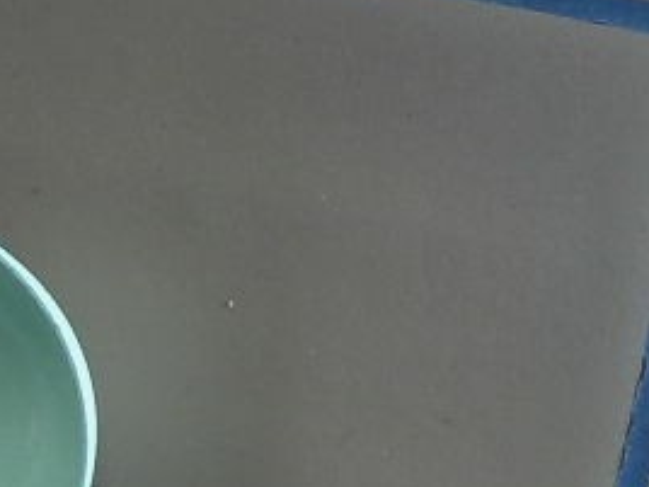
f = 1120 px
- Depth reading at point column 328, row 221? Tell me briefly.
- About 14.1 in.
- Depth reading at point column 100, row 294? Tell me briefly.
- About 14.2 in.
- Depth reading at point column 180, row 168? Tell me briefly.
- About 14.2 in.
